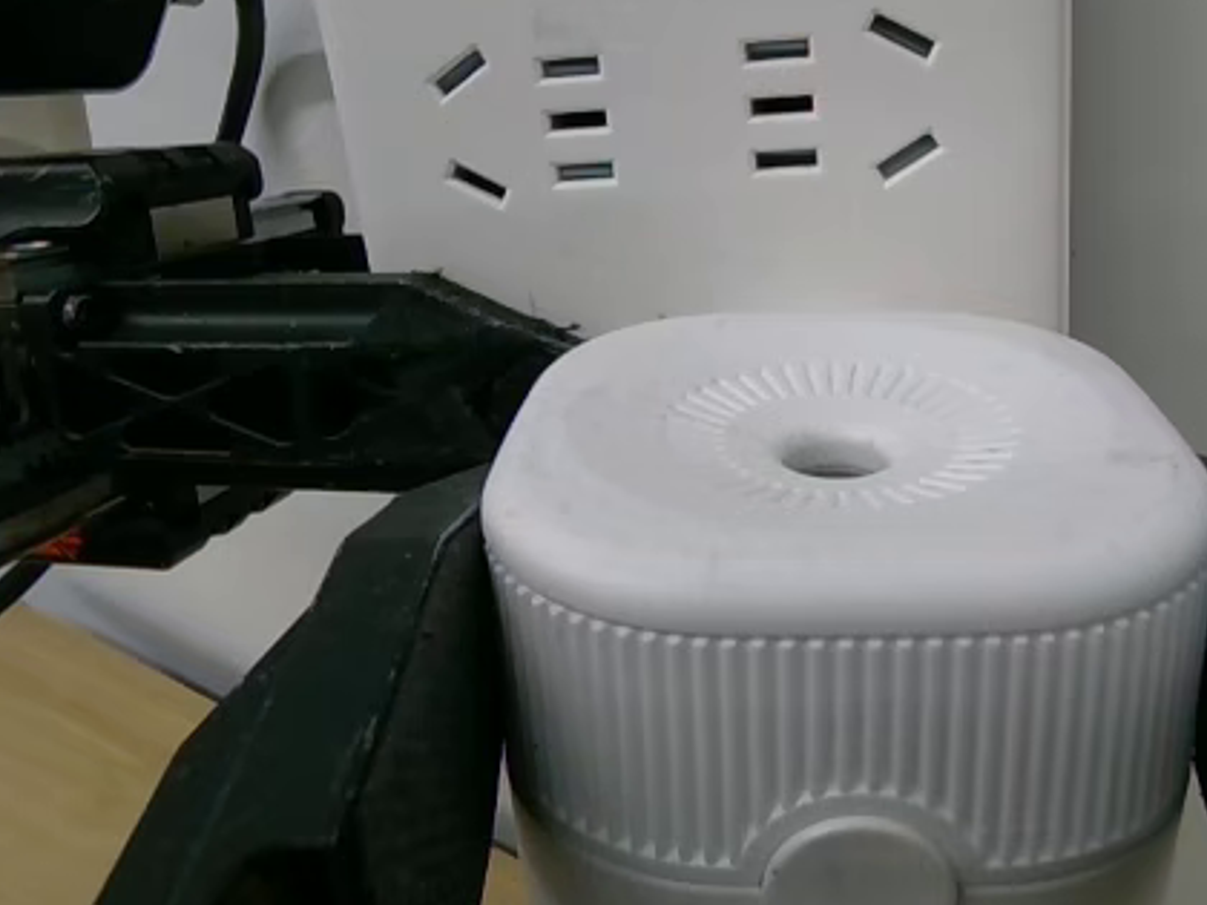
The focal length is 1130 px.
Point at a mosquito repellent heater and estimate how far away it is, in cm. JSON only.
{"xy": [852, 639], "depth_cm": 7.0}
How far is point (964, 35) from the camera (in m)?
0.115
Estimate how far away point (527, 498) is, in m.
0.079
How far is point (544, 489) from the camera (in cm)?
8.0
